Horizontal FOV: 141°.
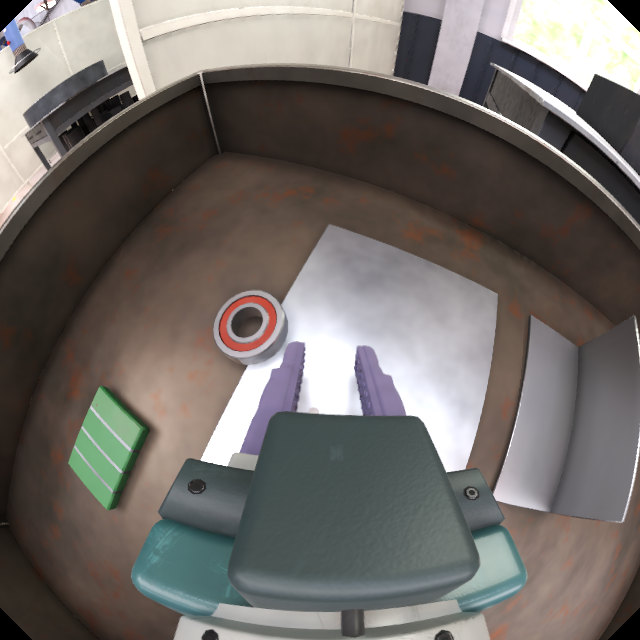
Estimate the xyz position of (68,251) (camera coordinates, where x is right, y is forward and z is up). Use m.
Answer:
(-0.288, 0.190, 0.079)

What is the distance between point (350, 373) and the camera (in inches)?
7.83

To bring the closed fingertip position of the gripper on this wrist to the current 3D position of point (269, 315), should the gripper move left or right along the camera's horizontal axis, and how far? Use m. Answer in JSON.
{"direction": "left", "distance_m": 0.046}

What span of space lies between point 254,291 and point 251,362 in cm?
6.0

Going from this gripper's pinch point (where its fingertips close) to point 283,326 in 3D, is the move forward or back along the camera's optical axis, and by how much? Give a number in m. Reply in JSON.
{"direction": "forward", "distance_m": 0.029}

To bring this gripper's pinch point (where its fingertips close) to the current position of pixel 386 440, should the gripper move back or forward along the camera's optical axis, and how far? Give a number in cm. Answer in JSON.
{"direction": "back", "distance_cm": 12.6}

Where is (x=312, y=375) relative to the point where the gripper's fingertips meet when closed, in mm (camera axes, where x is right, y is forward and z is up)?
(-12, 31, -20)

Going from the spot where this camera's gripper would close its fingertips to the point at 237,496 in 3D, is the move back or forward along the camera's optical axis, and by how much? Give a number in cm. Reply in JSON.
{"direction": "back", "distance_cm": 12.0}

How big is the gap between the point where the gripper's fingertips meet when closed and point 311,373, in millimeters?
39

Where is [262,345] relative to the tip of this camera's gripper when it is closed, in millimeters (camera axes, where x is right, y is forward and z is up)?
(-49, 22, 4)

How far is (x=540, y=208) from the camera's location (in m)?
0.20

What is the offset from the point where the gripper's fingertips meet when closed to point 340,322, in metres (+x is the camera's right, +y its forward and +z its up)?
(0.011, 0.050, 0.021)

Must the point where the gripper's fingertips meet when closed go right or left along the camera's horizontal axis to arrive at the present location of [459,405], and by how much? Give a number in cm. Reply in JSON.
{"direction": "right", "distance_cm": 11.0}

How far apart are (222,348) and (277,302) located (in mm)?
57

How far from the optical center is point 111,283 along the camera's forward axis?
0.24 metres

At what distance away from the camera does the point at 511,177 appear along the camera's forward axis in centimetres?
19.6

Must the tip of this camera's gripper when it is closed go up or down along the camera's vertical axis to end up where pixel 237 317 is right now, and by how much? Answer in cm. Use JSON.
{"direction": "up", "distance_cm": 2.5}

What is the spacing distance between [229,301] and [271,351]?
0.06 metres

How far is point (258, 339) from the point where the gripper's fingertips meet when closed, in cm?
6.0

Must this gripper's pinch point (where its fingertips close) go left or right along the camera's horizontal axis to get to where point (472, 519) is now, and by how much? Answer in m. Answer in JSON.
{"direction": "right", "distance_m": 0.028}
